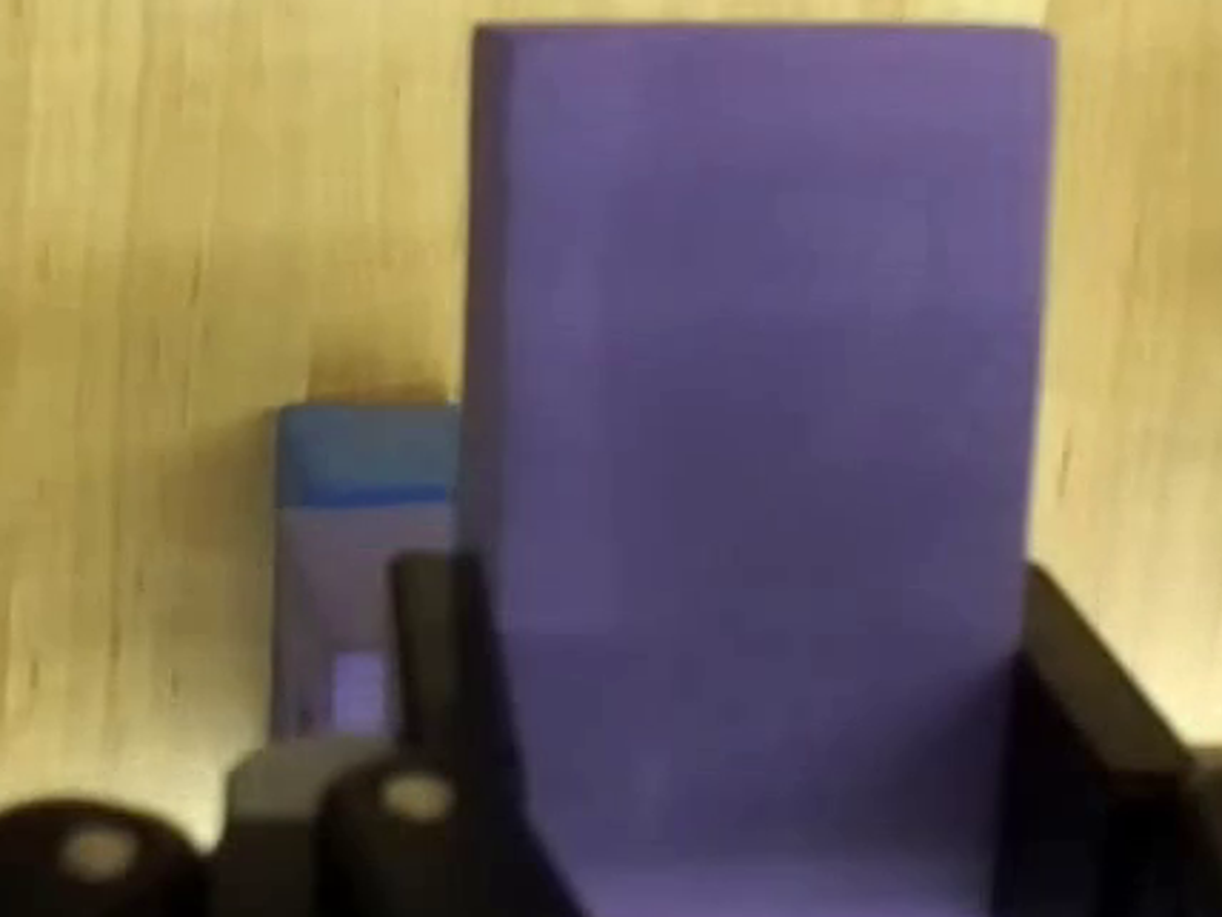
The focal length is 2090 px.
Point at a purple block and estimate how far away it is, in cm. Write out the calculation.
Location: (755, 184)
Edge pixels: (463, 531), (1022, 552)
Apparent size = √((1022 − 463)² + (552 − 531)²) = 559 px
Actual size ≈ 4.1 cm
Distance from the camera = focal length × actual size ÷ apparent size = 2090 × 4.1 ÷ 559 = 15.3 cm
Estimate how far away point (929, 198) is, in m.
0.145
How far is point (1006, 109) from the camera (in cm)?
14.4
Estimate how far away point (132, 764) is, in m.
0.398
